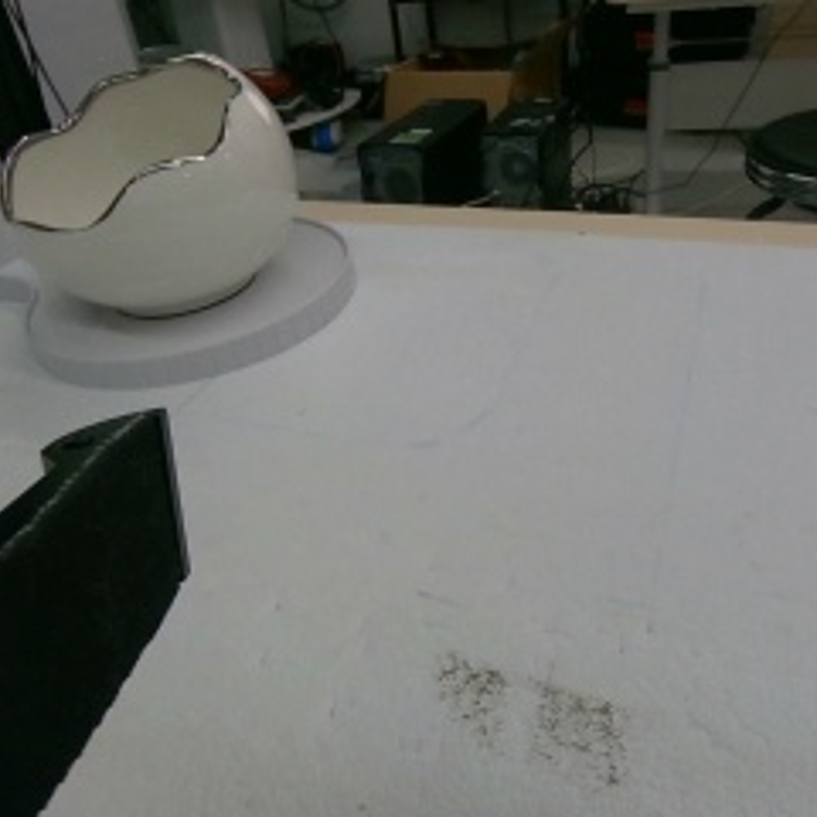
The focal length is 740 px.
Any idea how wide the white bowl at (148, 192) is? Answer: 4.9 in.
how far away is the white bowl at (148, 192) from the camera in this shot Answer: 11.7 in.
